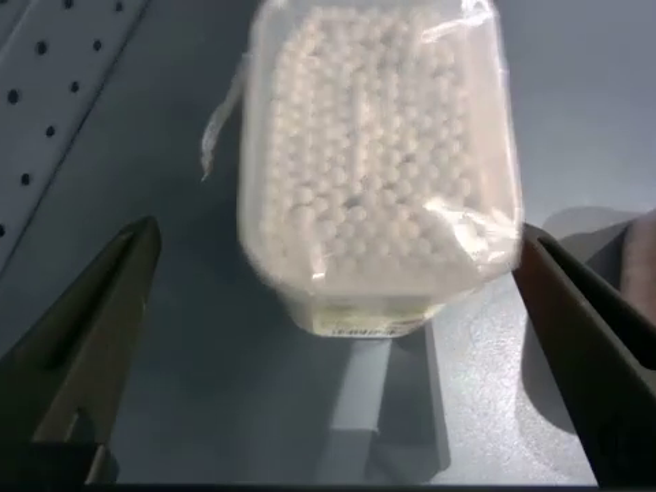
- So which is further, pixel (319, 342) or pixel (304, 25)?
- Pixel (319, 342).
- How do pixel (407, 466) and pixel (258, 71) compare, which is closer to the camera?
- Pixel (258, 71).
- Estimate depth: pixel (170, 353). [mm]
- 177mm.
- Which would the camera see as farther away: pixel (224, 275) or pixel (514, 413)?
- Pixel (224, 275).
